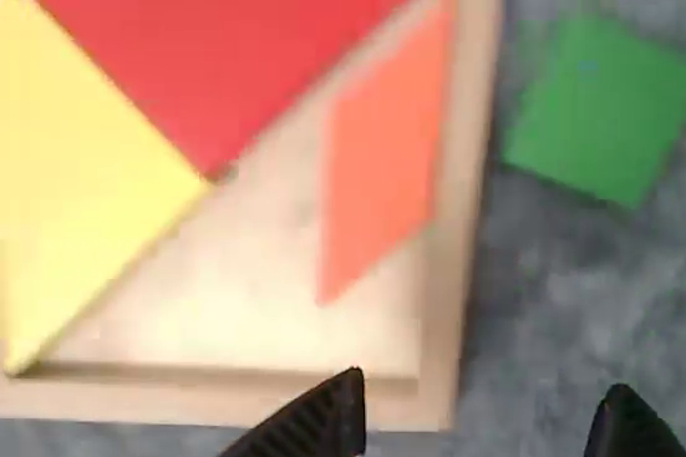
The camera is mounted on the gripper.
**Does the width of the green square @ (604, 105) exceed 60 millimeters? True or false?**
False.

